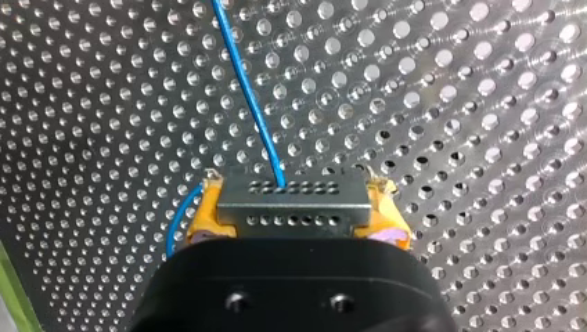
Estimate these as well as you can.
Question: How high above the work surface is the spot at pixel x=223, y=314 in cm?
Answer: Roughly 20.5 centimeters.

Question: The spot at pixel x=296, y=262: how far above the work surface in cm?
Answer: Roughly 18.9 centimeters.

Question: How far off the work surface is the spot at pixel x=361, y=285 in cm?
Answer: Roughly 19.1 centimeters.

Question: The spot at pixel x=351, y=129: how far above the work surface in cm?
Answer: Roughly 0.0 centimeters.

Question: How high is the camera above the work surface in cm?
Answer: Roughly 25.3 centimeters.

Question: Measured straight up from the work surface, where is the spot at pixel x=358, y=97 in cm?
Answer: Roughly 0.0 centimeters.

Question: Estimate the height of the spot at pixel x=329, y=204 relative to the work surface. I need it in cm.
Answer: Roughly 15.2 centimeters.

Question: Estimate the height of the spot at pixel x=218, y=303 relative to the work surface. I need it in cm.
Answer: Roughly 20.3 centimeters.

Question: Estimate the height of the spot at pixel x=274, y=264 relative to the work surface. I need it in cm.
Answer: Roughly 19.1 centimeters.

